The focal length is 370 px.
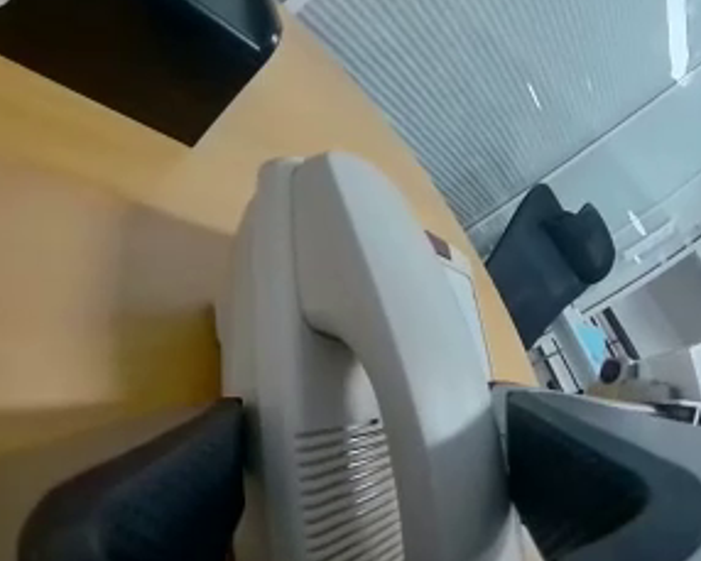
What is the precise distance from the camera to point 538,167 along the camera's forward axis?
1233mm

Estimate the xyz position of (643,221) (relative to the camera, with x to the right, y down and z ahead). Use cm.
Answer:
(194.7, -34.0, 201.7)

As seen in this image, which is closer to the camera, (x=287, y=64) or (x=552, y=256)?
(x=287, y=64)

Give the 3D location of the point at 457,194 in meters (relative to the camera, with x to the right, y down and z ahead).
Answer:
(0.383, -0.305, 1.266)

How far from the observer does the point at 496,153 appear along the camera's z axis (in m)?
1.115

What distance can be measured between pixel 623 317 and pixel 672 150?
3.597m

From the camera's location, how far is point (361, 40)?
704mm

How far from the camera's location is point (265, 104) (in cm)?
33.3

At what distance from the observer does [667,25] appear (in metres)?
0.740

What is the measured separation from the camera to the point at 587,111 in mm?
1021

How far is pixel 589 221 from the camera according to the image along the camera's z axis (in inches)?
39.90

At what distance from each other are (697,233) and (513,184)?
3.365m

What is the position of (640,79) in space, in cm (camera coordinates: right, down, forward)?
(99.5, -66.5, 92.8)

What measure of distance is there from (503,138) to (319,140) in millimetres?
908

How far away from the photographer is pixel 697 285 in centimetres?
340.4

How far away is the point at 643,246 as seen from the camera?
2461mm

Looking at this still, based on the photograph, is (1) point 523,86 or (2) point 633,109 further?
(2) point 633,109

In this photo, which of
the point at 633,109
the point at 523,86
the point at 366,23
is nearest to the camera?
the point at 366,23

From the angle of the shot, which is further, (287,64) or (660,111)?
(660,111)

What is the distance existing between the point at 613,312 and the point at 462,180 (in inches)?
164.66

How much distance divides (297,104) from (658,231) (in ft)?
10.145

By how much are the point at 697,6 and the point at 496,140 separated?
0.838m

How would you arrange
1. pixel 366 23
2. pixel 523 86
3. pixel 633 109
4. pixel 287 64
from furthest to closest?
pixel 633 109 → pixel 523 86 → pixel 366 23 → pixel 287 64
